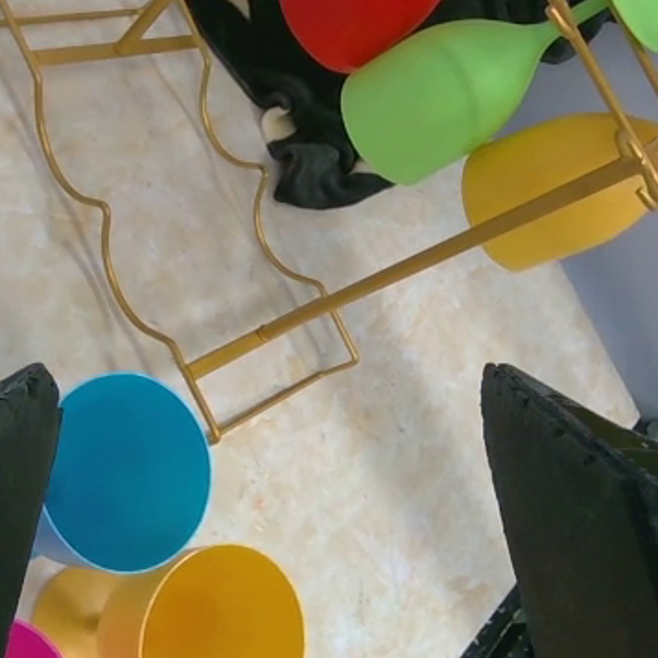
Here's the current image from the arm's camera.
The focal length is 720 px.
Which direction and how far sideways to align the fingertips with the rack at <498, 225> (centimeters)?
11.6 centimeters to the right.

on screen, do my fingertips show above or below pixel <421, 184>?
Below.

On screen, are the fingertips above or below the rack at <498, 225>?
Below.

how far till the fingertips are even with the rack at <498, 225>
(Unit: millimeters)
181 millimeters.

